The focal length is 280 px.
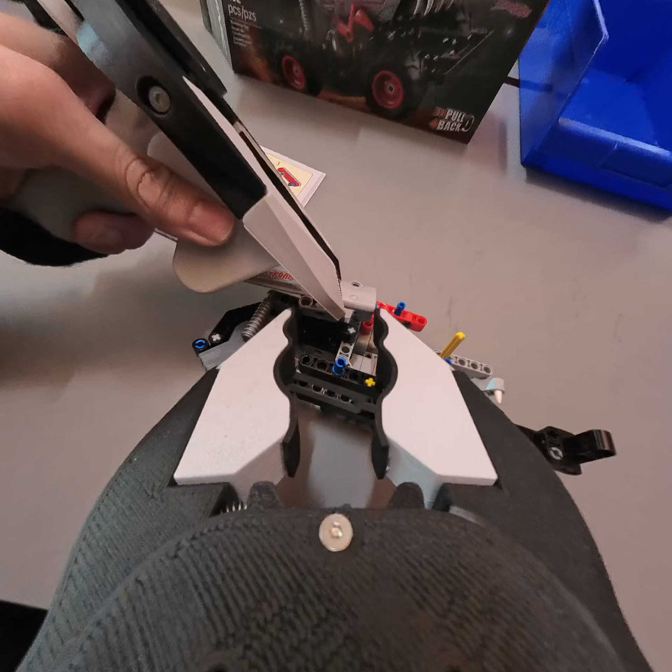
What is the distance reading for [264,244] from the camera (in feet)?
0.359

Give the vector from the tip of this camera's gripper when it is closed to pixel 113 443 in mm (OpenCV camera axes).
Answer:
(-126, 76, 7)

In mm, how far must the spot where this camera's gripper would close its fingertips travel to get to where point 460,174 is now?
240

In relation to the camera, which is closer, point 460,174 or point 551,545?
point 551,545

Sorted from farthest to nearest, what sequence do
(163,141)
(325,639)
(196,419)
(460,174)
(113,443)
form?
1. (460,174)
2. (113,443)
3. (163,141)
4. (196,419)
5. (325,639)

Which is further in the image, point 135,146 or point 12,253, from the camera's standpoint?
point 12,253

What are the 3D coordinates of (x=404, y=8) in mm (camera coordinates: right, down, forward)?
(55, -265, 229)

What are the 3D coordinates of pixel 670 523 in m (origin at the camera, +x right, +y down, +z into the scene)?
(0.221, 0.124, 0.187)

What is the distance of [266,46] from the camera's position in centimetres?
27.1

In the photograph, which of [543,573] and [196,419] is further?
[196,419]

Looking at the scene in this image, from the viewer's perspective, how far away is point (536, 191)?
0.296 metres

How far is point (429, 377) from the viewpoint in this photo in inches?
3.52

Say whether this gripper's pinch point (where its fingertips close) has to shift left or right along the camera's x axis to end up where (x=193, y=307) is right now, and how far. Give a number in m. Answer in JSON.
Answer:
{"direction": "left", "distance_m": 0.099}

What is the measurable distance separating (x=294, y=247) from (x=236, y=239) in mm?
26

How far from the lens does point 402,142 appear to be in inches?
11.59

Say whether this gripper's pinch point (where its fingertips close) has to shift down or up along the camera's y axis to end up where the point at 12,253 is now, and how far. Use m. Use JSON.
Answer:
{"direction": "up", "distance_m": 0.023}

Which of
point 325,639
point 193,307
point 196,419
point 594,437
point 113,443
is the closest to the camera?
point 325,639

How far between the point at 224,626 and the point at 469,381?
0.260ft

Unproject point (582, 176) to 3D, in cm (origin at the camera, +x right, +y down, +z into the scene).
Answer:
(25.9, -16.8, 29.7)

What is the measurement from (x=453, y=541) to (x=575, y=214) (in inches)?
14.54

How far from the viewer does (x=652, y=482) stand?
0.641 feet

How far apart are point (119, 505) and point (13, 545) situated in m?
0.156

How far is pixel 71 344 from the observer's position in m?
0.176

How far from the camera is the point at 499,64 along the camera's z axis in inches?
9.66

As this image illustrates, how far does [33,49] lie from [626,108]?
0.609 meters

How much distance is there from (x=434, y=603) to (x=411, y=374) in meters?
0.057

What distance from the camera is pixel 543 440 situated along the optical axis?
137 millimetres
